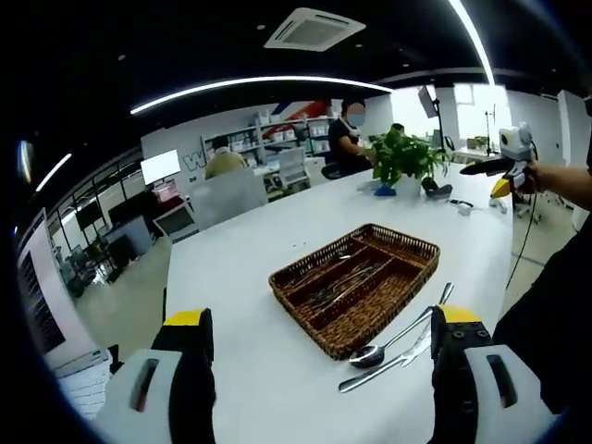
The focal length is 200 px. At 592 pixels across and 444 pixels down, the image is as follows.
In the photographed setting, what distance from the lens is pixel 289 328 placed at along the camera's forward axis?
0.351 m

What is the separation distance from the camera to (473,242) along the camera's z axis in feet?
1.493

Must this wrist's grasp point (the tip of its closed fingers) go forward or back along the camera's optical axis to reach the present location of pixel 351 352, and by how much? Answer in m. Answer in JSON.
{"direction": "forward", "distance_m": 0.146}

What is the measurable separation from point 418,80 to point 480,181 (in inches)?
194.17

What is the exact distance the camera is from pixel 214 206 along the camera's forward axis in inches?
40.96

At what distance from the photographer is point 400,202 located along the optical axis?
833 millimetres

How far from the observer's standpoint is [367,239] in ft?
1.948

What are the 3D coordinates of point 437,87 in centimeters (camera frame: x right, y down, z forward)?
(323.5, -372.9, 341.8)

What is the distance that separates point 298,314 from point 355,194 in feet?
2.683

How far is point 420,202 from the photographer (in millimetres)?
793

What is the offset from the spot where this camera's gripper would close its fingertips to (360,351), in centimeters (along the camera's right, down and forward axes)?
(7.3, 14.5, 13.3)

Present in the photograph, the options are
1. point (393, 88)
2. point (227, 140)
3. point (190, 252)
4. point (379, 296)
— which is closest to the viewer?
point (379, 296)

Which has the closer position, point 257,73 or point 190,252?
point 190,252

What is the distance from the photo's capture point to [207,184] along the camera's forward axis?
3.345 feet

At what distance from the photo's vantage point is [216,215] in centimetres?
104.8

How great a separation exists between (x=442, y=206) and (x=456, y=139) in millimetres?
4783

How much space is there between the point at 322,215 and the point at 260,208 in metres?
0.449

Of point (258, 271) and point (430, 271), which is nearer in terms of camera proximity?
point (430, 271)

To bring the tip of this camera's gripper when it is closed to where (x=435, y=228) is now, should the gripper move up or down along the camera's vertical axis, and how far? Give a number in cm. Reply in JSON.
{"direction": "up", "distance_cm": 5.0}

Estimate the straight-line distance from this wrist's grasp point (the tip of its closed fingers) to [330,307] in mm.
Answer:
237

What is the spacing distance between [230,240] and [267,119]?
5.081 metres

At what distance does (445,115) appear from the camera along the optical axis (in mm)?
3638

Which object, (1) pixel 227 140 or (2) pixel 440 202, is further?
(1) pixel 227 140

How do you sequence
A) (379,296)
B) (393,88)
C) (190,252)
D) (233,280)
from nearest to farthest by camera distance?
(379,296) < (233,280) < (190,252) < (393,88)

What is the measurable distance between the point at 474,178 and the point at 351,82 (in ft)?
14.695

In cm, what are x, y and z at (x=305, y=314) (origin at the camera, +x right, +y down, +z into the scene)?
(-2.0, 17.9, 37.4)

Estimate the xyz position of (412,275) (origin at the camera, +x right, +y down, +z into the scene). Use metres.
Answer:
(0.217, 0.106, 0.393)
